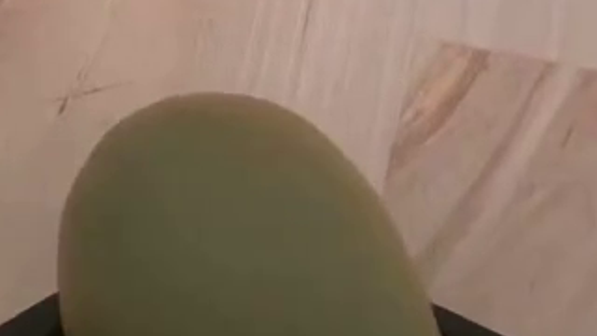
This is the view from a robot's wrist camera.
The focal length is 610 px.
What's the z-distance of the olive-green oval fruit at (x=249, y=318) from the camera (inches)? Just the number.
=> 2.7
Looking from the camera, how much further away is pixel (x=416, y=19) than pixel (x=334, y=269) (inches)? Just the number.
=> 2.3
Can you tell me which is farther away, pixel (x=135, y=251) or pixel (x=47, y=122)?
=> pixel (x=47, y=122)
Let me know the depth of pixel (x=155, y=66). Give it in inches. Just the number.
=> 4.9
How far does the camera sit from pixel (x=166, y=239) (inches)? Just the number.
=> 2.8
